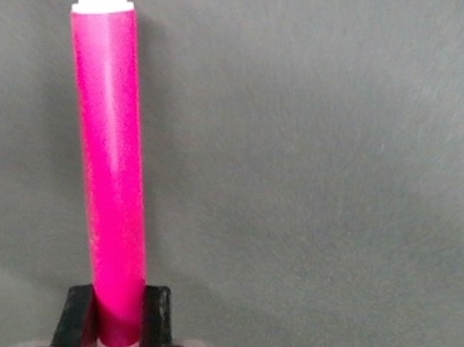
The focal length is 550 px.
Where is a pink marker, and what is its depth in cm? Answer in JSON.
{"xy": [108, 172], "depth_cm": 12.8}
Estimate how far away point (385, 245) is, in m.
0.170
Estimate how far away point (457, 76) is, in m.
0.154
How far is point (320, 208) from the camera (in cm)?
16.8
